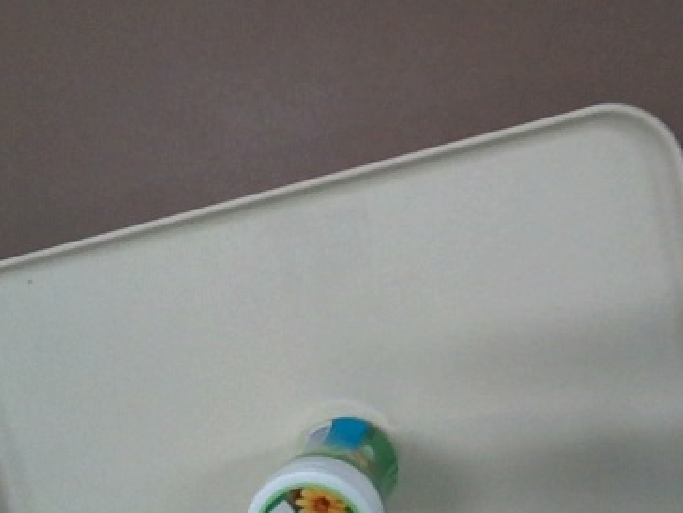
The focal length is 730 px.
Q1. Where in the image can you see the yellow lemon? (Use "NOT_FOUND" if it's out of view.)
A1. NOT_FOUND

Q2. Camera distance of the point at x=59, y=94, in inches?
A2. About 14.9 inches.

